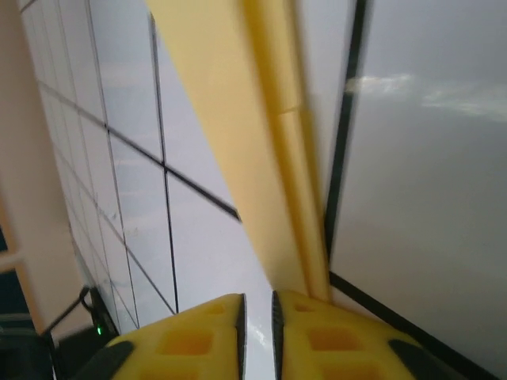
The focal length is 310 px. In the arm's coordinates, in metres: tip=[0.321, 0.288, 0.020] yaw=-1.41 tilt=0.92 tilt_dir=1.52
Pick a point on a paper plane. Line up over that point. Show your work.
Paper plane: at (261, 158)
Where the gripper would land: (285, 295)
Offset right in the image ≈ -0.004 m
Offset up in the image ≈ 0.044 m
Image right, in the arm's axes = (cos(yaw), sin(yaw)) = (cos(-1.41), sin(-1.41)) = (0.160, -0.987)
Image up, in the arm's axes = (-sin(yaw), cos(yaw)) = (0.987, 0.160)
Move = offset right · image right + offset up · image up = -0.004 · (0.160, -0.987) + 0.044 · (0.987, 0.160) = (0.043, 0.011) m
New position = tip + move = (0.321, 0.288) + (0.043, 0.011) = (0.364, 0.299) m
Distance to move = √(0.043² + 0.011²) = 0.044 m
Already lined up (within 0.02 m)? 0.044 ≥ 0.02, so no
